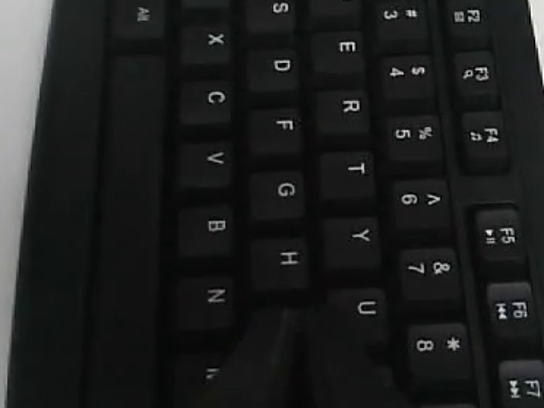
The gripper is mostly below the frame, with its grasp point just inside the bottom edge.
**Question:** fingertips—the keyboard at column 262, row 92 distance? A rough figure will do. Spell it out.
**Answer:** ten centimetres

